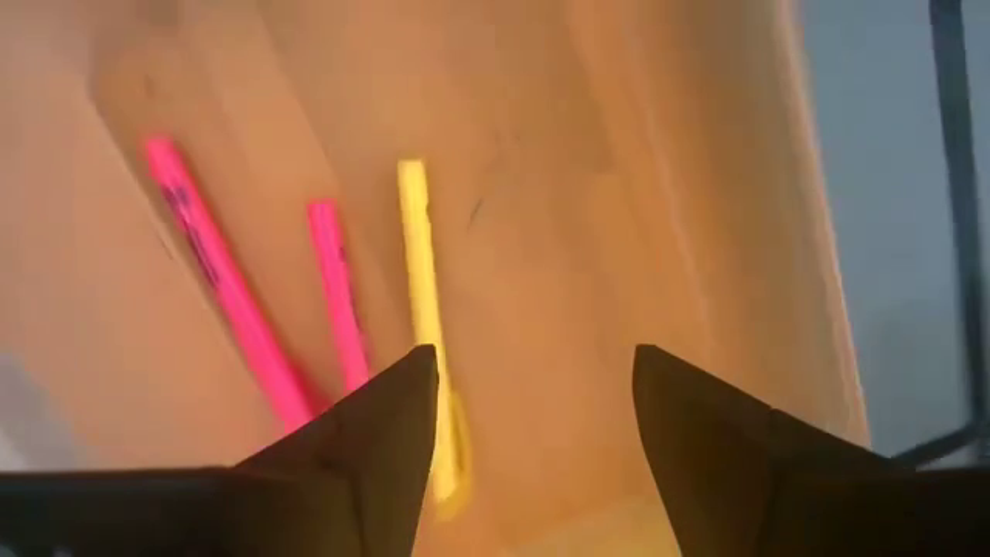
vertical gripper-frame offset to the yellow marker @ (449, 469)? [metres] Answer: The up/down move of the end effector in its own frame that lines it up with the yellow marker @ (449, 469) is 0.081 m down.
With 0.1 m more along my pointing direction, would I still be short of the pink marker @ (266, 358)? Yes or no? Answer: No.
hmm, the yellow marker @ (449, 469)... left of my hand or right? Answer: With the gripper as reference, the yellow marker @ (449, 469) sits to the left.
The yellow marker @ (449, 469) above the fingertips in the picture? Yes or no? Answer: No.
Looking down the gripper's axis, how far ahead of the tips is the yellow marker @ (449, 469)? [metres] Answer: To be level with the yellow marker @ (449, 469), the gripper must still advance 0.060 m.
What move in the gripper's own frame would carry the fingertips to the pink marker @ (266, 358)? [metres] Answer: In the gripper's frame, the offset from the fingertips to the pink marker @ (266, 358) is 0.087 m to the left, 0.030 m down and 0.056 m forward.
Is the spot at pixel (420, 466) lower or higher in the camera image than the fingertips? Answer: In the camera image, the spot at pixel (420, 466) appears lower than the fingertips.
